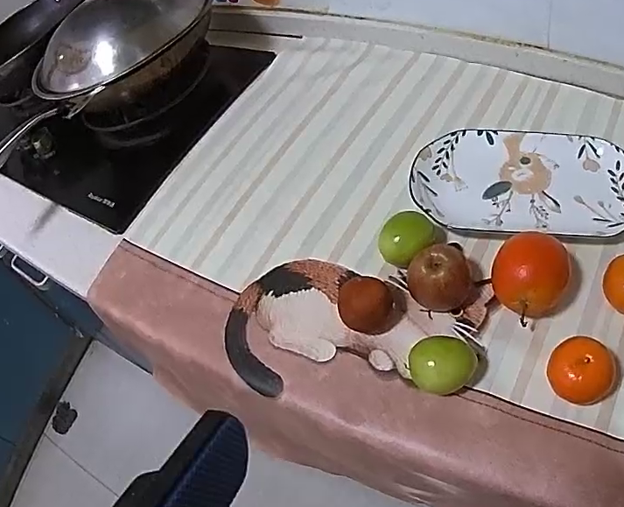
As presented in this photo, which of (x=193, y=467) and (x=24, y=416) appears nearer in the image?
(x=193, y=467)

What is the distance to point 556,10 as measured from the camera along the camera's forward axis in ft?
1.999

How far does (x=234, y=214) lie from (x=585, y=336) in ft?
1.436

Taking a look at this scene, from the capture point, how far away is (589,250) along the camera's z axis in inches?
20.40

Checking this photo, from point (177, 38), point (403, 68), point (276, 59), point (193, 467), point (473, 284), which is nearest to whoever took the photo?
point (193, 467)

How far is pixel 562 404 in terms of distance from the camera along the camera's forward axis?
438 millimetres

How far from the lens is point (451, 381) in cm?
45.1

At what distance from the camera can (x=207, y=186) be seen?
72.1 centimetres

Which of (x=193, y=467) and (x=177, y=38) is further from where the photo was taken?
(x=177, y=38)

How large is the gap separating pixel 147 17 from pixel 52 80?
16.7cm

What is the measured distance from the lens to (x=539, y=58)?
0.672m

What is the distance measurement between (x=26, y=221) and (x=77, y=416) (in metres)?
0.905

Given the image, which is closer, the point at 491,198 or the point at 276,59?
the point at 491,198

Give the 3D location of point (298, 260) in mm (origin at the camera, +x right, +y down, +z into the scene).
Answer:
(-15, 8, 611)

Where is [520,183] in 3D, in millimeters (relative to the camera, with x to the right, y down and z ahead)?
(239, -83, 586)

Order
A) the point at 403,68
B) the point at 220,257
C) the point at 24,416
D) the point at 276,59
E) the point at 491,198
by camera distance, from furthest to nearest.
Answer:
the point at 24,416, the point at 276,59, the point at 403,68, the point at 220,257, the point at 491,198

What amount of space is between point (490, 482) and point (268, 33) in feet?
2.671

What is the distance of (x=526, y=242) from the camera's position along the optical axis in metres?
0.473

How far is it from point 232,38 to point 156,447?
104.0 centimetres

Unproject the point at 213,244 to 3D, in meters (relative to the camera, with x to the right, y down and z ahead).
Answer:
(-0.122, -0.011, 0.658)

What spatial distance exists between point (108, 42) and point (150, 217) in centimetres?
25.8

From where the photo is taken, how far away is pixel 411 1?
28.73 inches

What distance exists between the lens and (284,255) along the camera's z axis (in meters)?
0.620
